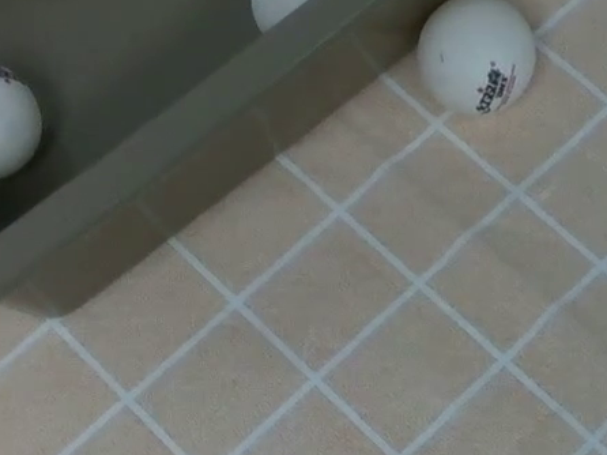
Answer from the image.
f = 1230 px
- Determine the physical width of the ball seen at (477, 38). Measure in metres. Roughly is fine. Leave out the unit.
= 0.04
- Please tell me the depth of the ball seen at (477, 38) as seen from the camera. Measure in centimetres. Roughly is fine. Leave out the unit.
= 40
